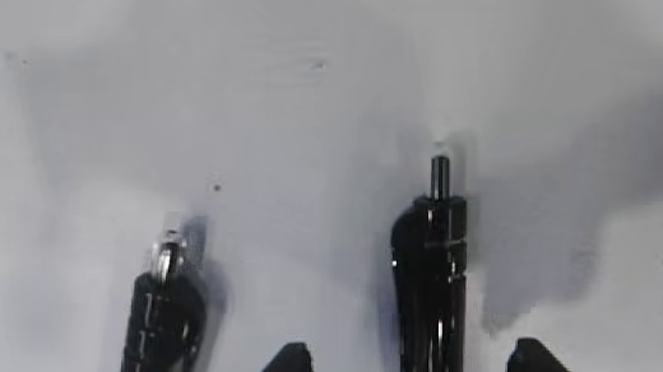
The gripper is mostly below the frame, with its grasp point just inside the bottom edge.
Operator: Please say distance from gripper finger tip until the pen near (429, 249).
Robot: Looks like 23mm.
